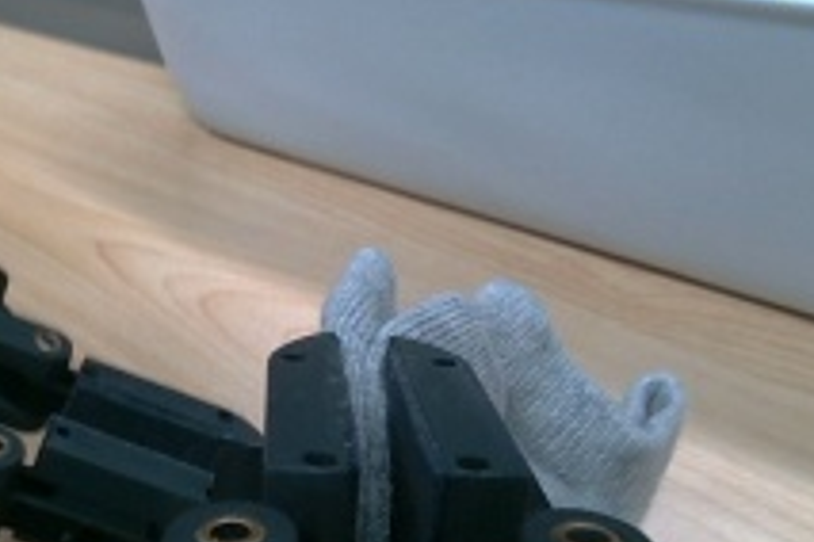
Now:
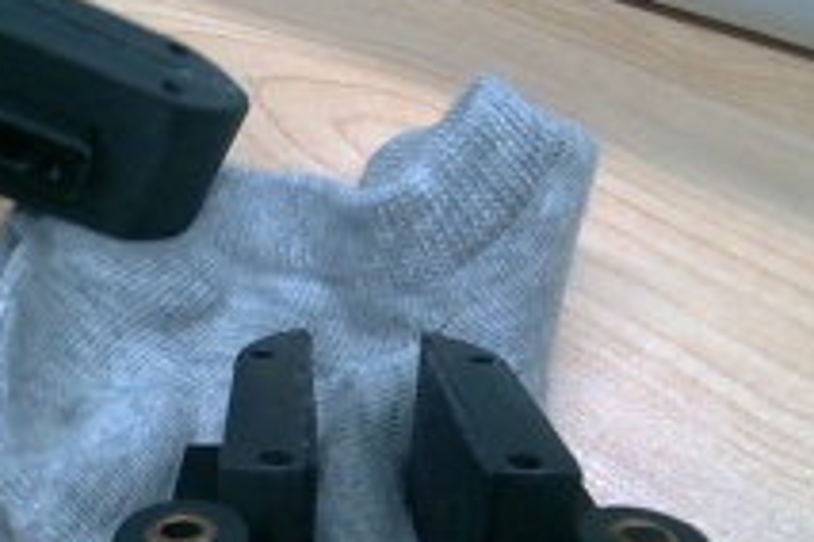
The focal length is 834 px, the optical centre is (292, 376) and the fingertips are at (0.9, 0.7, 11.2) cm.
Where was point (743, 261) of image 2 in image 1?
[666, 479]
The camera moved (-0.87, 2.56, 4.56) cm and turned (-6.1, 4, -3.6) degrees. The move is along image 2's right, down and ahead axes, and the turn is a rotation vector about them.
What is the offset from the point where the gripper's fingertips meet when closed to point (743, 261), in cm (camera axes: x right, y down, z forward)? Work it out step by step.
Same point in image 1: (666, 479)
Lens distortion: small
Without the rotation = (666, 479) rotated by (6.1, -4, 3.6) degrees = (591, 409)
Parallax in x = 591 − 743 = -152 px
Pixels from centre = 591 − 292 = 299 px
Depth = (focal length × move right − pixels from centre × move ahead) ÷ parallax = (834 × (-0.87) − 299 × 4.56) ÷ (-152) = (-725.58 − 1363.44) ÷ (-152) = -2089.02 ÷ (-152) = 13.7 cm
Right of the camera = (x − centre x) × depth ÷ focal length = (743 − 292) × 13.7 ÷ 834 = 7.4 cm
Down from the camera = (y − centre y) × depth ÷ focal length = (261 − 376) × 13.7 ÷ 834 = -1.9 cm
Offset = (right, down, depth) − fingertips = (7.4, -1.9, 13.7) − (0.9, 0.7, 11.2) = (6.5, -2.6, 2.5) cm
Would the fingertips close on that exact spot? no
